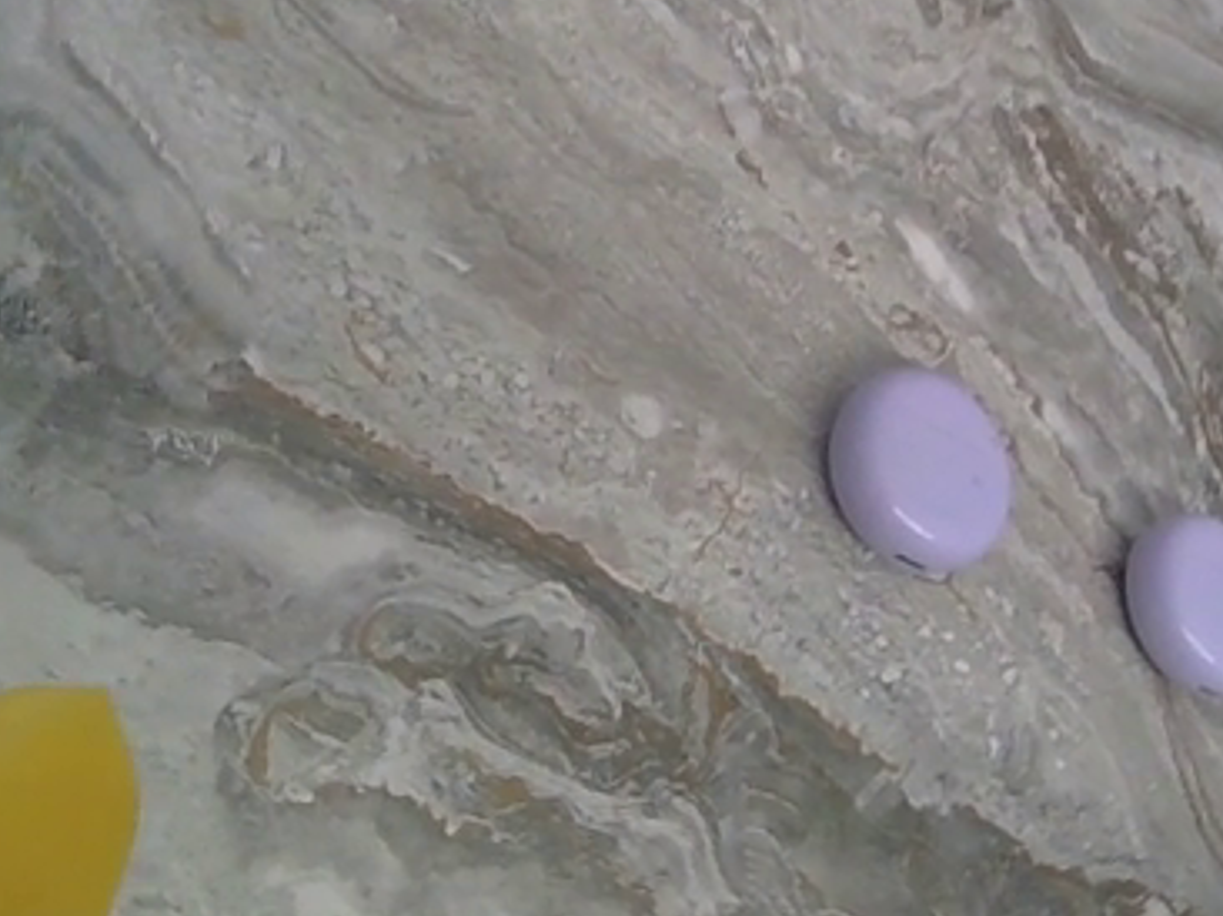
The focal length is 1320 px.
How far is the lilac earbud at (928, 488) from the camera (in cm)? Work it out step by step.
True span: about 4.9 cm
Endpoints: (873, 378), (967, 566)
Span in pixels = sqrt((967 - 873)^2 + (566 - 378)^2) = 210 px
Depth = focal length * true span / span in pixels = 1320 * 4.9 / 210 = 30.8 cm
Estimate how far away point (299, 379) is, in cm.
24.9
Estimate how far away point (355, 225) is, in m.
0.271
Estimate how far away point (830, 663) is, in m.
0.293
